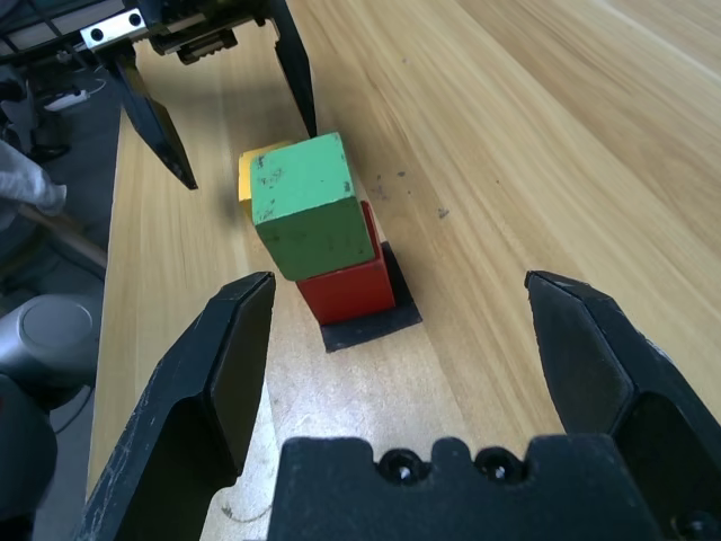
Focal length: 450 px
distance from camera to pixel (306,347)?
8.6 inches
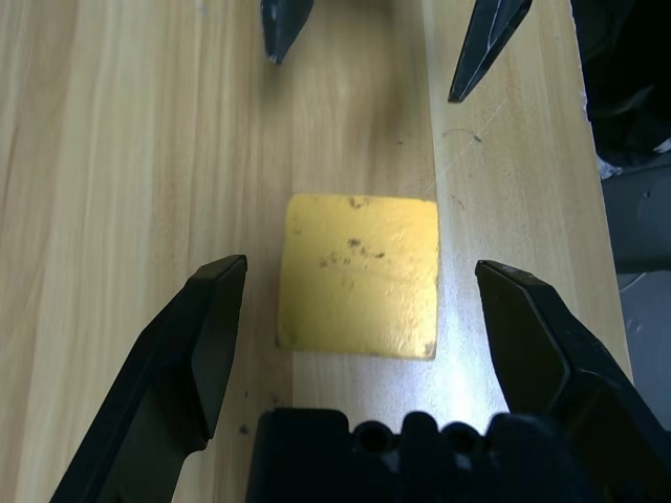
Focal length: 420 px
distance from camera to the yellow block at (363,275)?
4.1 inches
